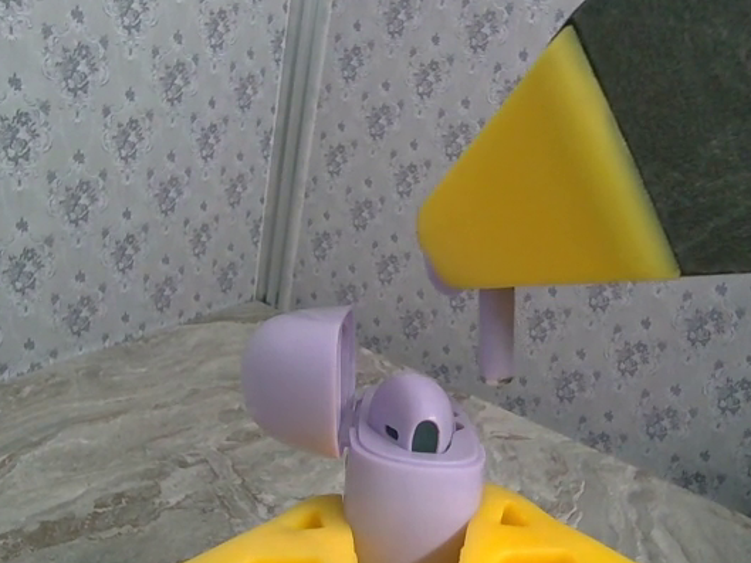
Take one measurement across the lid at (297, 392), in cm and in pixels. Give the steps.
Real size ≈ 2.0 cm
Edge pixels: (295, 447), (300, 311)
Apparent size = √((300 - 295)² + (447 - 311)²) = 136 px
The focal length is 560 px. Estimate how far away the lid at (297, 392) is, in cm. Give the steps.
Depth = focal length × real size / apparent size = 560 × 2.0 / 136 = 8.2 cm
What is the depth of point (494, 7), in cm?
65.3
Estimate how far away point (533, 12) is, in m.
0.635
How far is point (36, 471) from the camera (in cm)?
44.3
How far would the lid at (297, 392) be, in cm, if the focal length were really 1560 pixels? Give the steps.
Depth = focal length × real size / apparent size = 1560 × 2.0 / 136 = 22.9 cm
